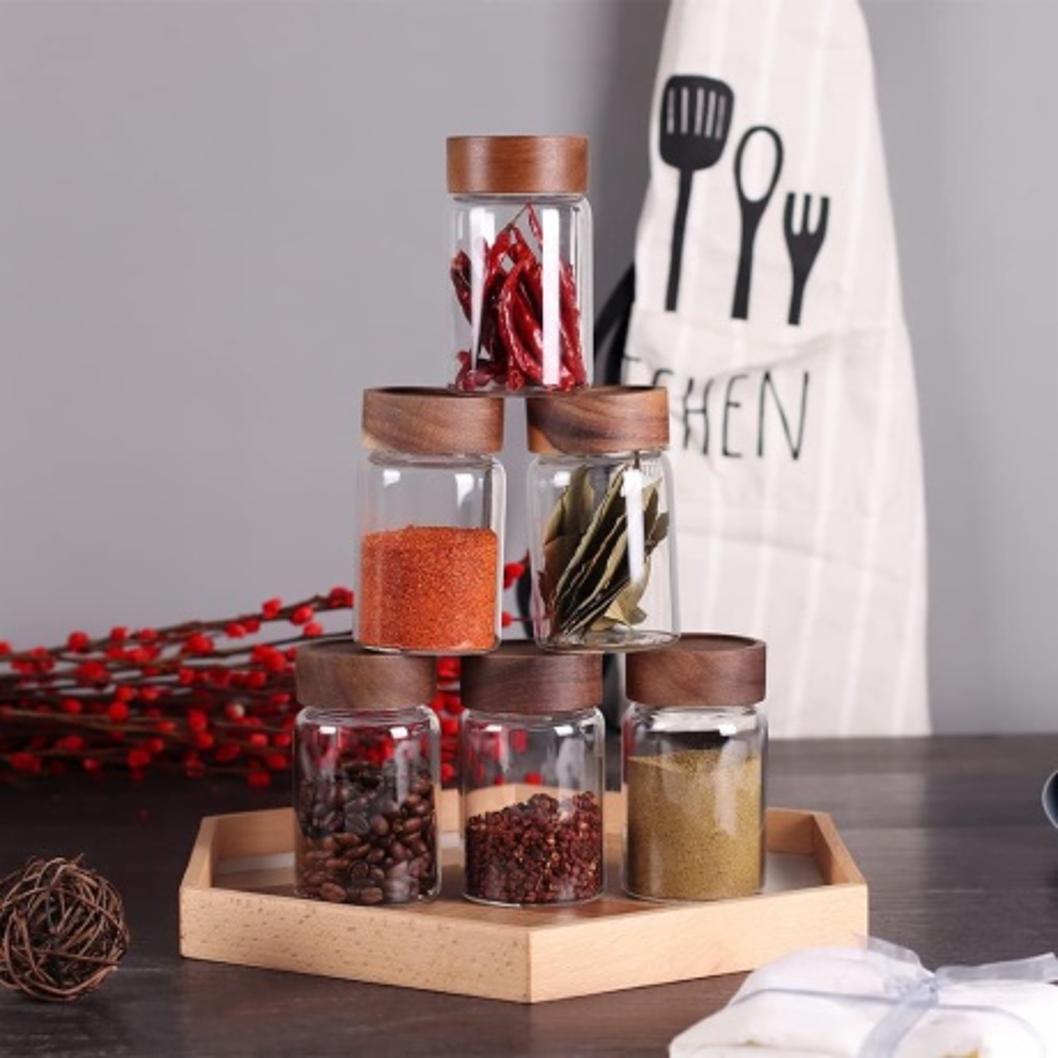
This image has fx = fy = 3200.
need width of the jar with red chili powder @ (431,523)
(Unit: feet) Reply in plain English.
0.2 ft
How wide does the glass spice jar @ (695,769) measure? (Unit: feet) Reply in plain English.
Maybe 0.2 ft.
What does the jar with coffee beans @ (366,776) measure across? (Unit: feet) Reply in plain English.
It's about 0.2 ft across.
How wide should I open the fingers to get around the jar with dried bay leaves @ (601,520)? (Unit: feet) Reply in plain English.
Around 0.2 ft across.
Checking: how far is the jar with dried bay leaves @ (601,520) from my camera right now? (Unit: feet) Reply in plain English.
4.4 ft, roughly.
